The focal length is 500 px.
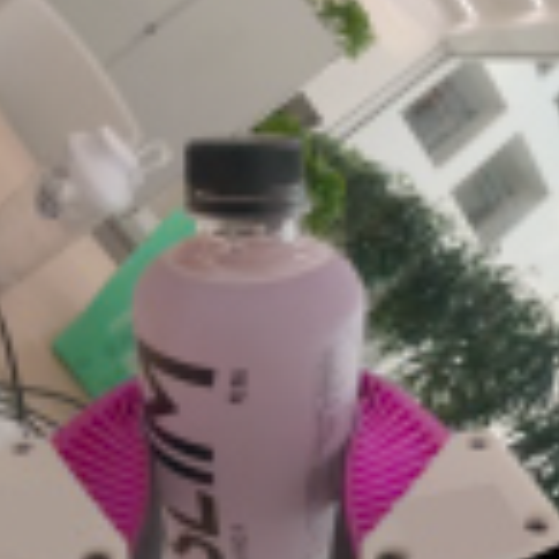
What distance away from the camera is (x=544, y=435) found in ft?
7.879

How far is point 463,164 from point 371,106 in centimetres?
171.8

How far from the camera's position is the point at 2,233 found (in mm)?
441

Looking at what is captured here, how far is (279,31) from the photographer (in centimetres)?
254.2

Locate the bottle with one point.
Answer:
(239, 394)

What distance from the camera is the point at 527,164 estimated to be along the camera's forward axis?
7148 mm

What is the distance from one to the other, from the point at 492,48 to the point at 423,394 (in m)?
5.989

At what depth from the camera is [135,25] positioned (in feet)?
7.939

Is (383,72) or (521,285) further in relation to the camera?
(383,72)

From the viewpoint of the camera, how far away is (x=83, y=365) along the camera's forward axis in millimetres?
527

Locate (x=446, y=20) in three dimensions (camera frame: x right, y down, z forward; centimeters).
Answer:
(294.8, -428.1, 745.0)

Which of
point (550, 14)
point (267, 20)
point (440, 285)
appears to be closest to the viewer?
point (267, 20)

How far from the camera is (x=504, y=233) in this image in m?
7.441

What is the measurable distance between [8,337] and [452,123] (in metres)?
7.883

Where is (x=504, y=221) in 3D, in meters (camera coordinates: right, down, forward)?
(3.586, -0.774, 7.451)

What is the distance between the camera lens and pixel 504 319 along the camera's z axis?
2.960m

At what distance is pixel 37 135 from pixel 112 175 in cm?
50.2

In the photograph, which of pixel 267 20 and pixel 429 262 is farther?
pixel 429 262
